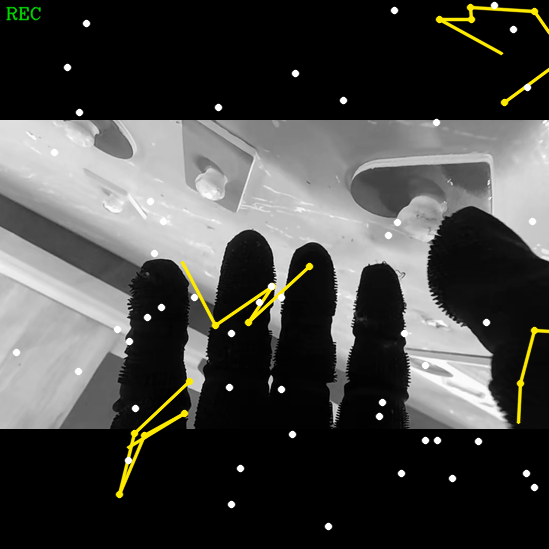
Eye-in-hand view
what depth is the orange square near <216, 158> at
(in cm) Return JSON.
{"estimate_cm": 12.0}
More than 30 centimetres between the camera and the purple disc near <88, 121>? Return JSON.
{"estimate": false}
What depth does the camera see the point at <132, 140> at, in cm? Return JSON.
{"estimate_cm": 14.1}
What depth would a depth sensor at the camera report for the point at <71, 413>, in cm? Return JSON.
{"estimate_cm": 47.4}
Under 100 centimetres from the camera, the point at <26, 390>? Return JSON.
{"estimate": true}
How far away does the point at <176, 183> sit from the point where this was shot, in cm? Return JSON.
{"estimate_cm": 16.4}
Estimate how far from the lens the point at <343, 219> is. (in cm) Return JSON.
{"estimate_cm": 12.5}
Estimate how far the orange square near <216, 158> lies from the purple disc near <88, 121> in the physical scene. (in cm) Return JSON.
{"estimate_cm": 7.0}
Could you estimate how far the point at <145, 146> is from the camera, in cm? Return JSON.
{"estimate_cm": 14.2}
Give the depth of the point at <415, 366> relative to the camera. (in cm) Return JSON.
{"estimate_cm": 29.2}
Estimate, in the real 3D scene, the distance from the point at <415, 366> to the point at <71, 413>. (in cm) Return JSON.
{"estimate_cm": 53.2}
